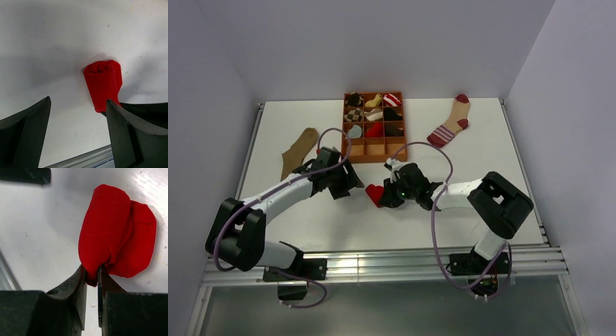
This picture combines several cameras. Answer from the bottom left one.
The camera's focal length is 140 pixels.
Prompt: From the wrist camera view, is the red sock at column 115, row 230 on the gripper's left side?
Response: No

